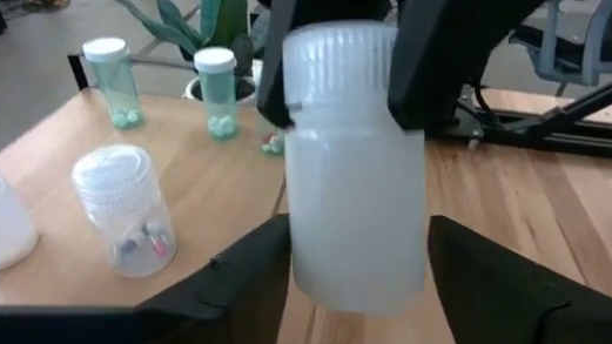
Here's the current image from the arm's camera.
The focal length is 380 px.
What is the depth value of point (516, 295)? Answer in a sentence.
Answer:
Its depth is about 6.5 centimetres.
What's the depth to point (186, 172)? Answer in a sentence.
Answer:
The camera is 25.8 centimetres from point (186, 172).
Length of the straight line joining point (186, 172) and point (56, 290)? Tell me briefly.
Answer:
Around 9.7 centimetres.
